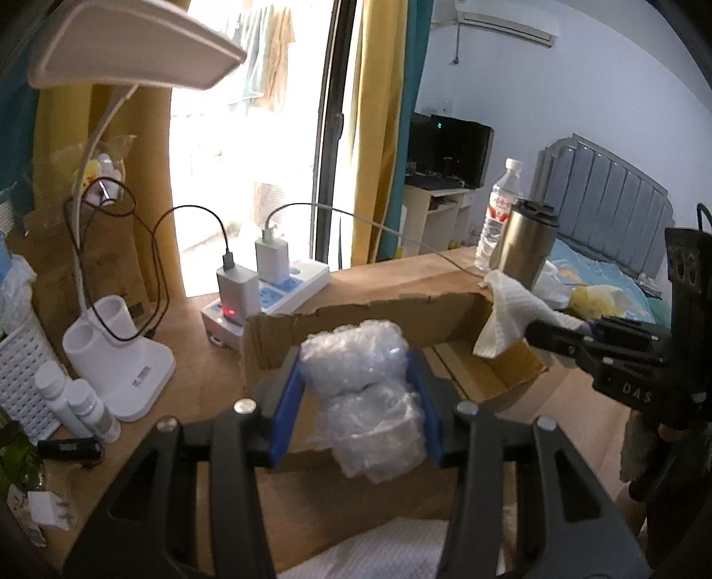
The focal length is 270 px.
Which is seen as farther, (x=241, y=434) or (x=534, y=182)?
(x=534, y=182)

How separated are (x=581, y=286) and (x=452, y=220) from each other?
130.1 cm

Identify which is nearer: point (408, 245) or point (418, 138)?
point (408, 245)

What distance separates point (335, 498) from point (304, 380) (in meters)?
0.132

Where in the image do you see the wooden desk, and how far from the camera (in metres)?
(200, 379), 0.236 metres

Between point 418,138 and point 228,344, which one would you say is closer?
point 228,344

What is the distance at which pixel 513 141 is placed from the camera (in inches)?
62.58

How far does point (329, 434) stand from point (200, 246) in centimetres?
207.3

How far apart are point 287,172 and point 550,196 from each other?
1.912 metres

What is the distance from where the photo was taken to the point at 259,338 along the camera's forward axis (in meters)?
0.230

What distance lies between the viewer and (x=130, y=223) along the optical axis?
22.6 centimetres

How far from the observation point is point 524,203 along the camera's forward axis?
356mm

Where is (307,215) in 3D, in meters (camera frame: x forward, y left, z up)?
(1.345, 0.235, 0.368)

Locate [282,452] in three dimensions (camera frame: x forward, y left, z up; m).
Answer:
(0.071, 0.022, -0.051)

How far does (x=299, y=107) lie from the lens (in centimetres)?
126.2

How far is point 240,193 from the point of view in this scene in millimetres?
1566

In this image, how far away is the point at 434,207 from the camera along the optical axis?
4.304 ft

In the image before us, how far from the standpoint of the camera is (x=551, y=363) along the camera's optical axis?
0.182m

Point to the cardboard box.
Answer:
(356, 321)
